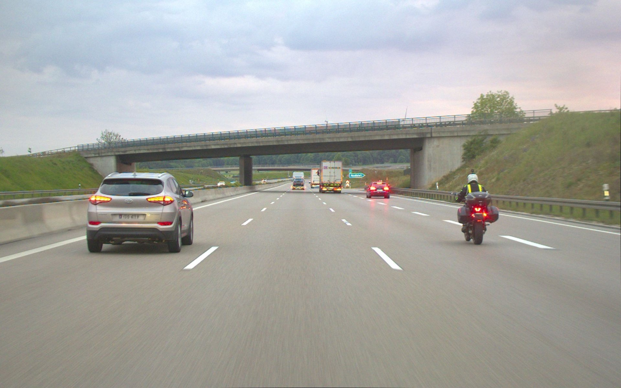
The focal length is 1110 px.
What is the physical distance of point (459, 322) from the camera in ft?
40.5

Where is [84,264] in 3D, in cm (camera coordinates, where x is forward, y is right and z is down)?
(1981, -400, 131)

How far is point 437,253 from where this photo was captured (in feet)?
78.2

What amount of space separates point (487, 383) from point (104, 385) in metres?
2.96

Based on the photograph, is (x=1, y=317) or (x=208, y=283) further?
(x=208, y=283)

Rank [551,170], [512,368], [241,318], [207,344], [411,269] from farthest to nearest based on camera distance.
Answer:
[551,170]
[411,269]
[241,318]
[207,344]
[512,368]

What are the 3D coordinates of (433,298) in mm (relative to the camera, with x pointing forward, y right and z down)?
(14720, 1657, 1437)

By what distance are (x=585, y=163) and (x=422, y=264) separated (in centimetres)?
5120

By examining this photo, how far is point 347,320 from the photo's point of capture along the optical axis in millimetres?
12532

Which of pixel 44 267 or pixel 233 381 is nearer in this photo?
pixel 233 381

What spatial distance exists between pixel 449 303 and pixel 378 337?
311cm

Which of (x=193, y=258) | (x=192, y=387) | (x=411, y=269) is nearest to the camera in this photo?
(x=192, y=387)

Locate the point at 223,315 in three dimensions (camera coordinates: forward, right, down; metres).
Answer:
(12.94, -1.00, 1.46)

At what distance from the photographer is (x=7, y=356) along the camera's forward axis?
9.88m

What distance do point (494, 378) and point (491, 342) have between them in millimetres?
2015

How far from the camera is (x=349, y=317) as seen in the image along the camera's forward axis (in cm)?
1269

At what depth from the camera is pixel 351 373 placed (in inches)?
357

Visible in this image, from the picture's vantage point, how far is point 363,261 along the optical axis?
2136 centimetres

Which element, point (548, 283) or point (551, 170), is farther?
point (551, 170)

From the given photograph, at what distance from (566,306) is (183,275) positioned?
22.3 ft

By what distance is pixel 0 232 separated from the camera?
24.5m

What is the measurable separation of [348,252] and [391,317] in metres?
11.6

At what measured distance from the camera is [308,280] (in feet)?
57.1
